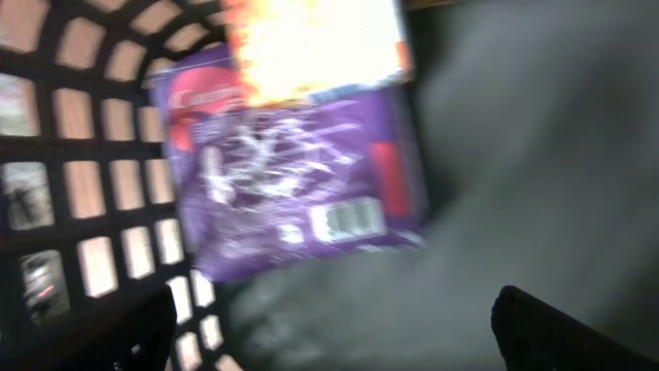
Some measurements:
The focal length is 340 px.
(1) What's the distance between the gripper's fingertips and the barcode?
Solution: 7.9 cm.
